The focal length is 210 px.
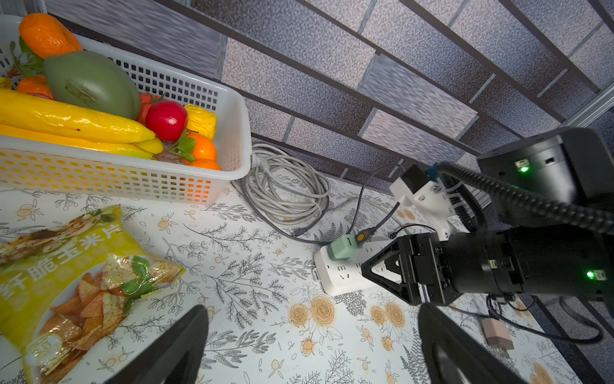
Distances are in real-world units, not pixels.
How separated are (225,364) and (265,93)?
450 mm

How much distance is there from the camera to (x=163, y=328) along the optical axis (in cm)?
24.0

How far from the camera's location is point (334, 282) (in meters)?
0.342

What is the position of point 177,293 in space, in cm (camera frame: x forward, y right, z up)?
(26.7, -16.5, -11.9)

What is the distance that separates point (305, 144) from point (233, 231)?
0.302 m

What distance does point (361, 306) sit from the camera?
0.368m

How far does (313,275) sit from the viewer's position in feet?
1.212

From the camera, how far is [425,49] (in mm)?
466

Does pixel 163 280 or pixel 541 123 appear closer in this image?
pixel 163 280

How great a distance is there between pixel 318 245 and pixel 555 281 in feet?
1.008

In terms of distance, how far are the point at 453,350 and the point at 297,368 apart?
0.268 meters

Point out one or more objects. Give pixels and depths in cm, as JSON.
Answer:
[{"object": "white basket", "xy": [133, 180], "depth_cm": 27.6}]

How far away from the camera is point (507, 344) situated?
0.428 meters

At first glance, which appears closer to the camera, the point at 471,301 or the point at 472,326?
the point at 472,326

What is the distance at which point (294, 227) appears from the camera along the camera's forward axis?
42.0 cm

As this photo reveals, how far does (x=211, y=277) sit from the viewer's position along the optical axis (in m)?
0.296

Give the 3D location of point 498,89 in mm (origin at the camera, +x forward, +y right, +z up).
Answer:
(549, 480, 243)

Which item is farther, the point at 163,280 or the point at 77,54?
the point at 77,54
